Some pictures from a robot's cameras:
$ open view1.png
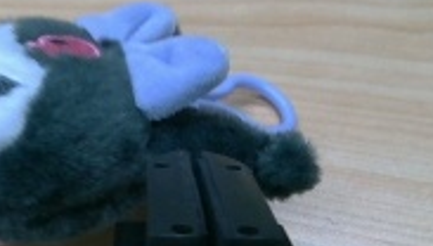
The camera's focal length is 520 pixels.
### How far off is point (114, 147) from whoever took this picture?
11.9cm.

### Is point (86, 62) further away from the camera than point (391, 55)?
No.

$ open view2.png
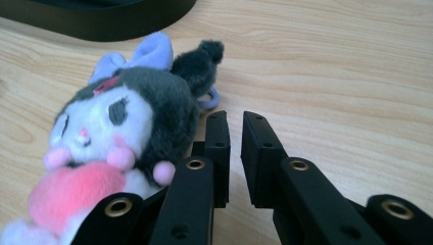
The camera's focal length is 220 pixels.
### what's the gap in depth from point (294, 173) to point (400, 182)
5.2cm.

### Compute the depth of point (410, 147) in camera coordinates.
12.9cm.

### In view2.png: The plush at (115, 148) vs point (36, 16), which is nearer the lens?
The plush at (115, 148).

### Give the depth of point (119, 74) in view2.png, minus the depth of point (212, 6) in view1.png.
-10.5cm.

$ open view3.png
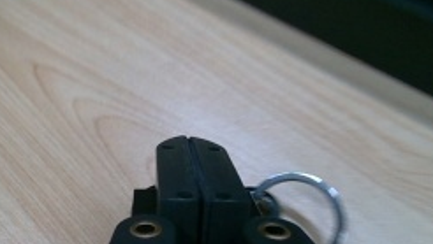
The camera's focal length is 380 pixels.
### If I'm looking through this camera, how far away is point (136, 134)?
14.9cm.

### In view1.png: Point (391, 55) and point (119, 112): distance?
11.7cm.

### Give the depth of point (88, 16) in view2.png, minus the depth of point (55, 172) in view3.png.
3.6cm.

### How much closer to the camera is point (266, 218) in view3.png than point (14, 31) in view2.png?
13.5cm.

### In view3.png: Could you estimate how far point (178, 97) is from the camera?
16.0cm.

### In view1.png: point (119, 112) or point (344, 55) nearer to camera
Point (119, 112).

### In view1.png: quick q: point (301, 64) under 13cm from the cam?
No.

